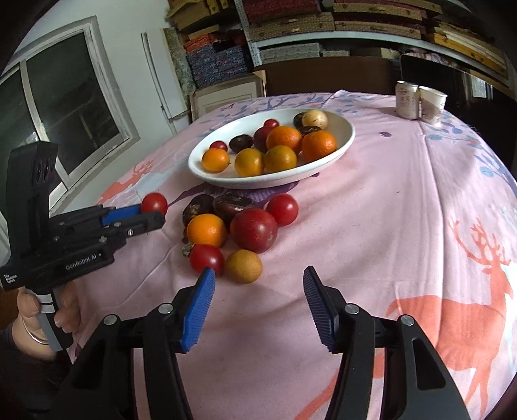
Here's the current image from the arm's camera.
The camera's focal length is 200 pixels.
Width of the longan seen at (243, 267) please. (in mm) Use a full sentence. Measured across, the longan seen at (243, 267) comes to 28 mm.
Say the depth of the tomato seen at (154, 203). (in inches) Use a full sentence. From the lens, the tomato seen at (154, 203) is about 6.8 in away.
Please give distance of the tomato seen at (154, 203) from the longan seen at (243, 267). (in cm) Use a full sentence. The segment joining the tomato seen at (154, 203) and the longan seen at (243, 267) has a length of 10.8 cm.
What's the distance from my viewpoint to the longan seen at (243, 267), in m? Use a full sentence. In this image, the depth of the longan seen at (243, 267) is roughly 0.140 m.
